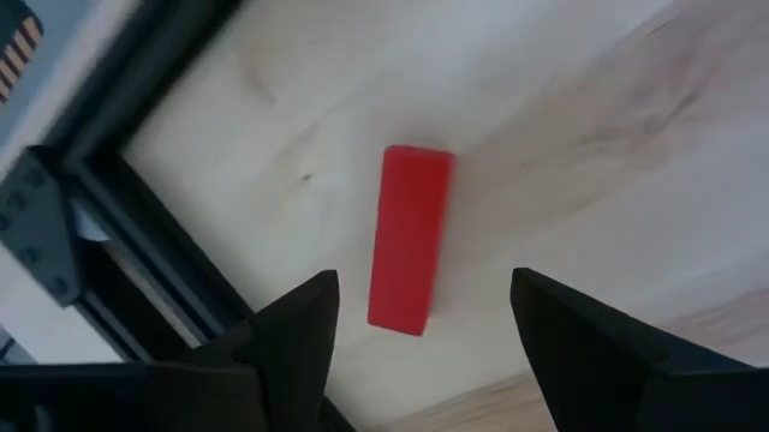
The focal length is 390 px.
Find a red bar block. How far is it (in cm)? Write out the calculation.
Position in the image: (410, 251)
Edge pixels: (375, 235), (440, 244)
Size in pixels = √((440 − 375)² + (244 − 235)²) = 66 px
Real size ≈ 2.6 cm
Depth = focal length × real size ÷ size in pixels = 390 × 2.6 ÷ 66 = 15.4 cm
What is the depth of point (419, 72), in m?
0.144
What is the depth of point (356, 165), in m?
0.162
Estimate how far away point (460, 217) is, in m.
0.158
